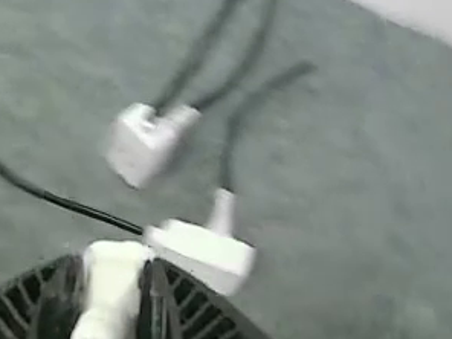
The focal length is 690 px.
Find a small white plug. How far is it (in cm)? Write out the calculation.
Position in the image: (144, 141)
Edge pixels: (117, 116), (173, 154)
Apparent size = sqrt((173 - 117)^2 + (154 - 116)^2) = 68 px
Physical size: about 3.9 cm
Distance = focal length * physical size / apparent size = 690 * 3.9 / 68 = 39.6 cm
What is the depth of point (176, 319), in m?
0.106
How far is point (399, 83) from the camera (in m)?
0.492
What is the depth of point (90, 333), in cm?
10.9
